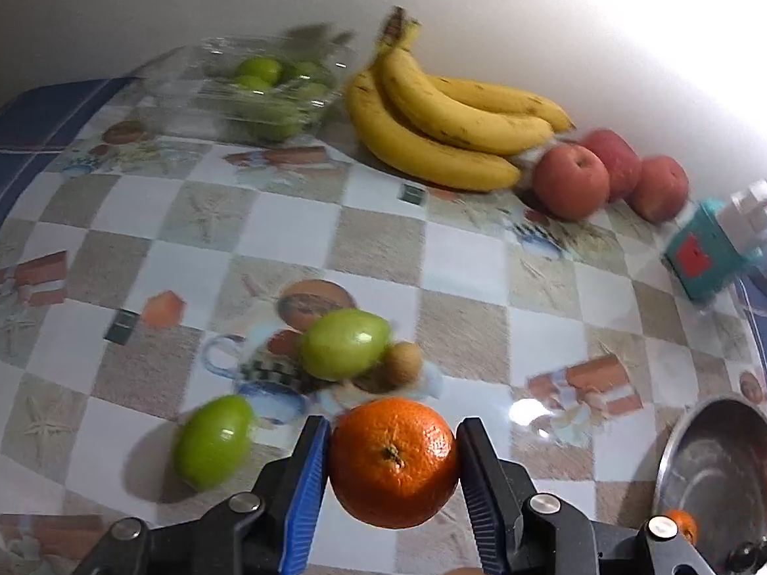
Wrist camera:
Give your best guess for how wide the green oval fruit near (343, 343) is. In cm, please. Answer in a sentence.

To grasp the green oval fruit near (343, 343), the gripper must open about 4.6 centimetres.

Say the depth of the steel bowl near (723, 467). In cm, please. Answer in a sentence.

Relative to the camera, the steel bowl near (723, 467) sits at a depth of 25.5 centimetres.

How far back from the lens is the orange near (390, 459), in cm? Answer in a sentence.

The range from the camera to the orange near (390, 459) is 10.0 centimetres.

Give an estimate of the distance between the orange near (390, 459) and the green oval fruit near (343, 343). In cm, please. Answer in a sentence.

distance from the orange near (390, 459) to the green oval fruit near (343, 343) is roughly 12.4 centimetres

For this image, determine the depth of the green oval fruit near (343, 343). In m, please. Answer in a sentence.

Relative to the camera, the green oval fruit near (343, 343) sits at a depth of 0.219 metres.

